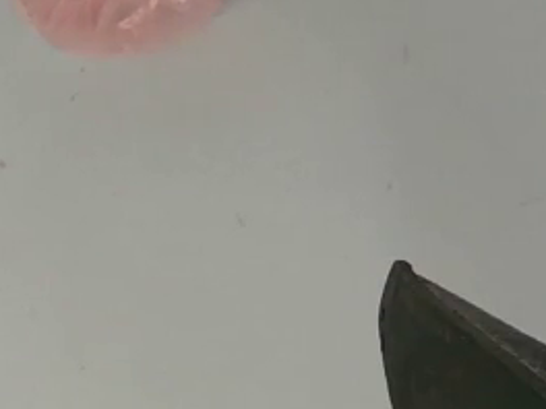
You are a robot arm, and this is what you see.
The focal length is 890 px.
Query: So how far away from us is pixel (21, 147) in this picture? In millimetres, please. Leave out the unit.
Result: 495
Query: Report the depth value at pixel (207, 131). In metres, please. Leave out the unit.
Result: 0.473
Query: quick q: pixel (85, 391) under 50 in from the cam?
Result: Yes.
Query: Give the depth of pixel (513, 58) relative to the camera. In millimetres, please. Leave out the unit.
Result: 445
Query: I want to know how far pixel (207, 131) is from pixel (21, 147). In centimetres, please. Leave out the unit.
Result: 11.1
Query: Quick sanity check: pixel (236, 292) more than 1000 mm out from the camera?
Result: No.
